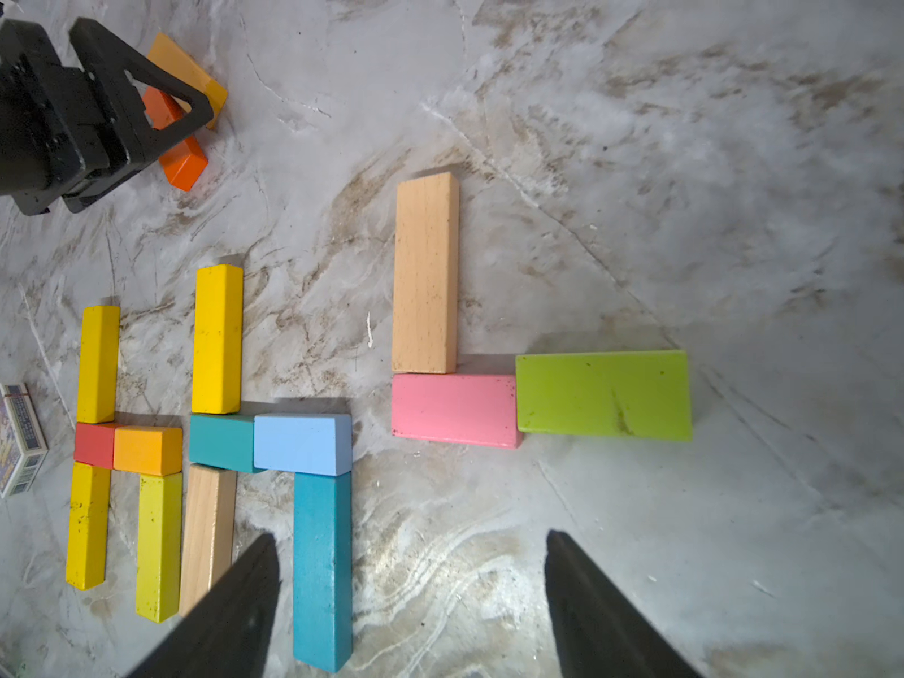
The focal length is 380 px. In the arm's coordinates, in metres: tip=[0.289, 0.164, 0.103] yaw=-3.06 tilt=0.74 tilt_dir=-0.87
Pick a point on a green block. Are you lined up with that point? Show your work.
Green block: pixel (603, 394)
Where the gripper would land if it went straight down: (507, 478)
Gap right in the picture: about 0.041 m
Gap up in the picture: about 0.036 m
Picture right, in the arm's axes = (cos(yaw), sin(yaw)) = (cos(-3.06), sin(-3.06)) = (-0.997, -0.082)
Picture up, in the arm's axes = (-sin(yaw), cos(yaw)) = (0.082, -0.997)
Move = gap right * picture right + gap up * picture up = 0.041 * (-0.997, -0.082) + 0.036 * (0.082, -0.997) = (-0.038, -0.039) m
Target = tip + move = (0.289, 0.164) + (-0.038, -0.039) = (0.251, 0.125) m
Distance to move = sqrt((-0.038)^2 + (-0.039)^2) = 0.054 m
Lined up (within 0.02 m)? 0.054 >= 0.02, so no
